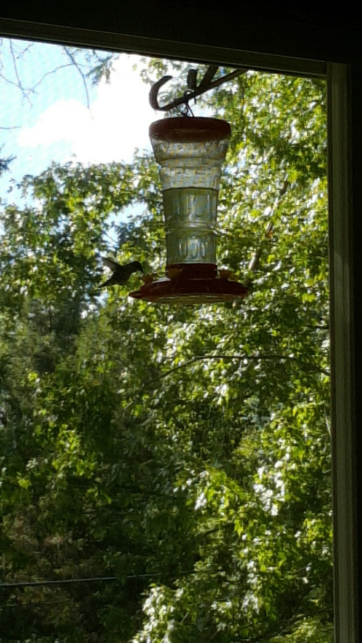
By my estimate, the hummingbird feeder is 1.70 m from the camera.
The distance between the lens and the red feeder base is 1.51 m.
In this image, the depth of the hummingbird is roughly 1.61 m.
The image puts the red feeder lid at a depth of 1.59 m.
The distance between the lens and the metal hanging hook is 1.66 m.
Taking depth into account, the hummingbird feeder at [190, 211] and the red feeder base at [191, 286] are 0.22 m apart.
